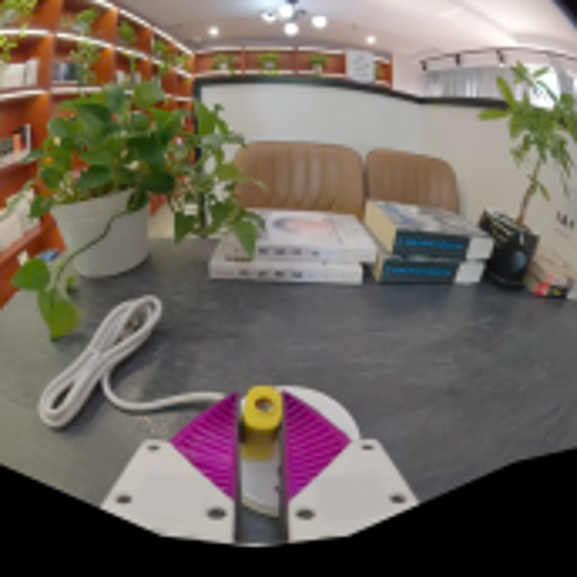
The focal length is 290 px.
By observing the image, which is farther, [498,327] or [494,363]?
[498,327]

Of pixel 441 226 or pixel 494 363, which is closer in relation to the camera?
pixel 494 363

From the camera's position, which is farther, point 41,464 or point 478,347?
point 478,347

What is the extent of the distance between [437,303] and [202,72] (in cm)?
494.4

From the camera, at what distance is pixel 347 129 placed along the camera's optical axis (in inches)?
50.06

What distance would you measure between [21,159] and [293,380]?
1.829 m

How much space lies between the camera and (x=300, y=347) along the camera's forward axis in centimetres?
30.0

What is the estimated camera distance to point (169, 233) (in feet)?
8.741

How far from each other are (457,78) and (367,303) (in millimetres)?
4193

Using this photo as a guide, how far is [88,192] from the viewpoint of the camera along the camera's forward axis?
0.323m

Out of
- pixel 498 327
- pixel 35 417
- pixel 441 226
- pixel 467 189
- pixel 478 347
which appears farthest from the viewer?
pixel 467 189

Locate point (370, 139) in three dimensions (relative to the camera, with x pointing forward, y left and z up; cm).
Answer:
(129.7, -43.1, 73.8)

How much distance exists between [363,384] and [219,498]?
0.702 ft

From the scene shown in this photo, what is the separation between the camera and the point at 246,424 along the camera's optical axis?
136 mm

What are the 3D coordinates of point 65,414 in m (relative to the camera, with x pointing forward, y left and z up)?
(0.176, 0.184, -0.110)

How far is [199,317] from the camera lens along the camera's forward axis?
330mm

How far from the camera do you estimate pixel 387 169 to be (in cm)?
92.2

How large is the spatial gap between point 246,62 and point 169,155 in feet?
15.315

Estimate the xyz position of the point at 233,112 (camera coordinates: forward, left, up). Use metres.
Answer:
(1.212, 0.246, 0.847)

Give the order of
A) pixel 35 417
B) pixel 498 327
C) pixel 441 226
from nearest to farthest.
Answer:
pixel 35 417 → pixel 498 327 → pixel 441 226

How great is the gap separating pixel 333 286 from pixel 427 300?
14.0 cm

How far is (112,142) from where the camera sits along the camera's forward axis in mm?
261

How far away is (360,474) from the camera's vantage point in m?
0.082
